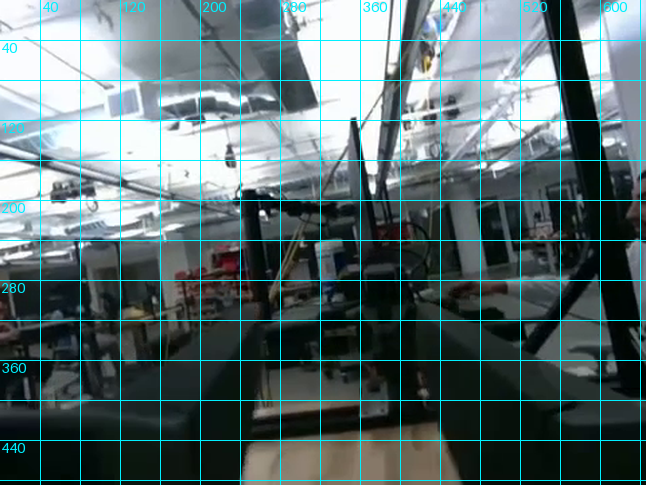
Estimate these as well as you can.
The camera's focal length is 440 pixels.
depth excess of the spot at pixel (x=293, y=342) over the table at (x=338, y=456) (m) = 0.62
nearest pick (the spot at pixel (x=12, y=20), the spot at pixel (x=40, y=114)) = spot at pixel (x=12, y=20)
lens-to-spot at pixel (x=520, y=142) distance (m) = 4.80
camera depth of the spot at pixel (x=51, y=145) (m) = 4.30
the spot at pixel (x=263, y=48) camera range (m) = 3.46
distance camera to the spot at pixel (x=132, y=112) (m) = 3.90
